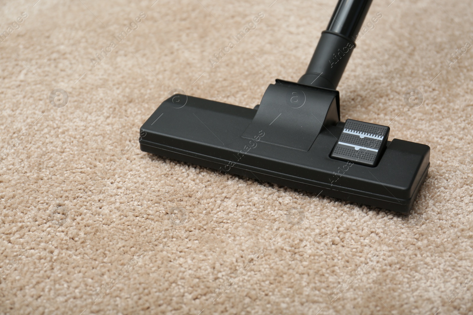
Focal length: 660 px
Comparing how far the textured rubber pedal at pixel x=361, y=142 and the spot at pixel x=100, y=125 are from the camera, the farther is the spot at pixel x=100, y=125.
The z-distance from the camera to the black plastic housing at pixel x=281, y=163 is 0.583 m.
The textured rubber pedal at pixel x=361, y=142 lies at a distance from the black plastic housing at pixel x=281, y=163 of about 0.073 m.
From the viewpoint of this photo, the spot at pixel x=102, y=165 is 0.642 m away.
The spot at pixel x=2, y=214 has a depth from the camera of 0.585 m.
The estimated depth of the spot at pixel x=334, y=225 from the camera is 0.571 m.
As the crow flies, the spot at pixel x=100, y=125 to the spot at pixel x=102, y=165 is 0.071 m.
